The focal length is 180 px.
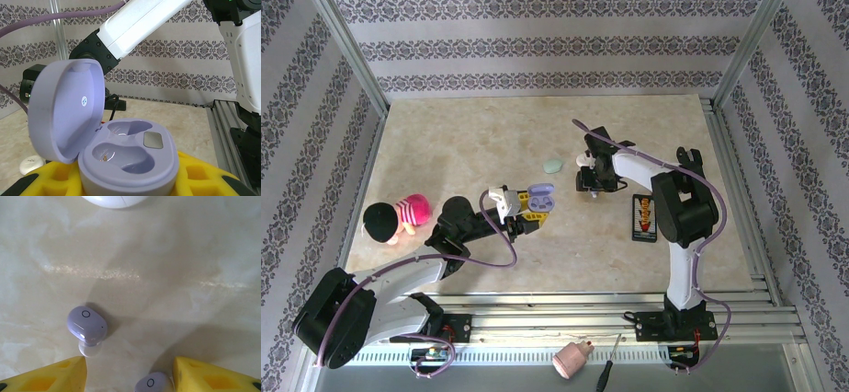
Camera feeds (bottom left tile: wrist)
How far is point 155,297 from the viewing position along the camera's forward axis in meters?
0.09

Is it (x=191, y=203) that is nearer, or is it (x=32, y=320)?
(x=191, y=203)

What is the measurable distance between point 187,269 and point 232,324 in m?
0.04

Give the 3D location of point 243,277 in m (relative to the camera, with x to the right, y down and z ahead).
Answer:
(0.051, -0.008, 0.080)

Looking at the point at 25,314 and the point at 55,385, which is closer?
the point at 55,385

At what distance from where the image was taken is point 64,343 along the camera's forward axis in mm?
104

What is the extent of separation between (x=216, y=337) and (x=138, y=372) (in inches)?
1.81

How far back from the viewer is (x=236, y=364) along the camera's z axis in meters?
0.09

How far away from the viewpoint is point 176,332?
0.09 meters

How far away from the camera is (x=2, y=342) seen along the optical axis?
113 mm

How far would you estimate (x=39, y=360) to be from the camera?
11.0 centimetres

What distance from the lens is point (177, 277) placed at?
0.09 metres

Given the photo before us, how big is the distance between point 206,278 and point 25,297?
10.1cm

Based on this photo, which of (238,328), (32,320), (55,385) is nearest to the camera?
(55,385)

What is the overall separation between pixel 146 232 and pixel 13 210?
0.238ft

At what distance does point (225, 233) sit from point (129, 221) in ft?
0.14

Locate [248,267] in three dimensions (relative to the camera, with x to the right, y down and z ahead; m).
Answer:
(0.053, -0.012, 0.079)

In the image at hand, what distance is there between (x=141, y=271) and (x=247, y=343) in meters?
0.06

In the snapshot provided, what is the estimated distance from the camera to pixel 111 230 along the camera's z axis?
3.41 inches

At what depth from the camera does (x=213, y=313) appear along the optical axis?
0.09 m

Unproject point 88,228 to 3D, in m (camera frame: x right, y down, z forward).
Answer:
(-0.021, -0.033, 0.088)

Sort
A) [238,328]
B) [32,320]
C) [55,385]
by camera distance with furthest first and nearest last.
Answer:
[32,320] > [238,328] > [55,385]
